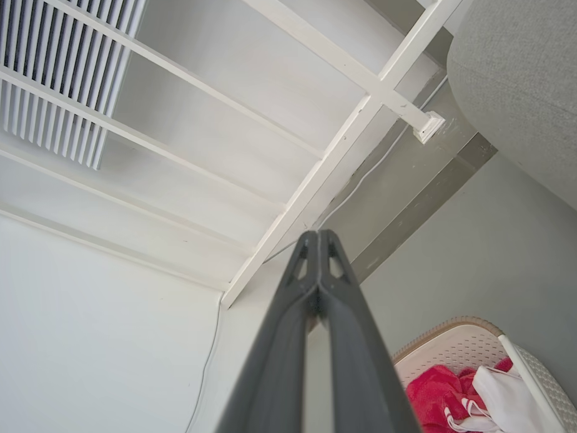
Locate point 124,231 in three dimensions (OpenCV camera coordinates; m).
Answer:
(-0.510, 0.047, 0.975)

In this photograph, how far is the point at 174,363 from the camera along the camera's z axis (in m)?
1.019

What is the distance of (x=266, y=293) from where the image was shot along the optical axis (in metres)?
1.161

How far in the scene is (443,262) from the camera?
0.617m

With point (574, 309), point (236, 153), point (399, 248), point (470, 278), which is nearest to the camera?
point (574, 309)

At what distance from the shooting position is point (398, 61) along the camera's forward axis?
62.9 centimetres

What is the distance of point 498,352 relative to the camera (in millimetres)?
392

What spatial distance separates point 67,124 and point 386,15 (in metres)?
0.826

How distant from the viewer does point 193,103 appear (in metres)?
0.928

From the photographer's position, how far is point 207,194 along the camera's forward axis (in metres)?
1.089

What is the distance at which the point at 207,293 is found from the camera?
3.511 feet

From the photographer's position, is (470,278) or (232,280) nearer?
(470,278)

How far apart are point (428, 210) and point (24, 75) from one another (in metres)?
0.967

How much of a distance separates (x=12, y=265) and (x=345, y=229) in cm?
94.1

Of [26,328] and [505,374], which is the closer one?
[505,374]

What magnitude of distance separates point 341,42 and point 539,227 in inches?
26.53

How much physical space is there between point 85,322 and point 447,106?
116.3cm

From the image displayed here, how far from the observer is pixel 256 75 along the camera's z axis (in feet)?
2.898

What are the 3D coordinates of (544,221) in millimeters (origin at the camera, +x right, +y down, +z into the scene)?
(420, 8, 467)

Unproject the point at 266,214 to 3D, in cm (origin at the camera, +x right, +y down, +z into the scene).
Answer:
(-8.4, -0.7, 116.4)

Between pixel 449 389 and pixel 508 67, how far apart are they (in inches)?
16.57

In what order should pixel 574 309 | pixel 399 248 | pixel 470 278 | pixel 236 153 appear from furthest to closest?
pixel 236 153, pixel 399 248, pixel 470 278, pixel 574 309
